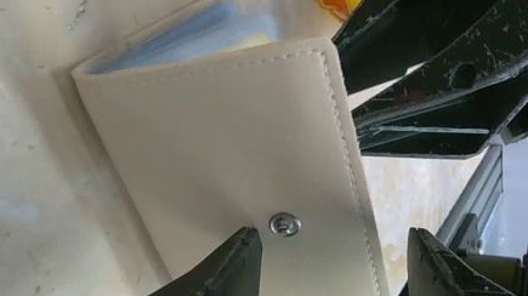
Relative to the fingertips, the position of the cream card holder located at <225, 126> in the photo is higher.
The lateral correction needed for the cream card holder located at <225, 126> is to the left.
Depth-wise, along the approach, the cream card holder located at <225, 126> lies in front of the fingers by 1 centimetre.
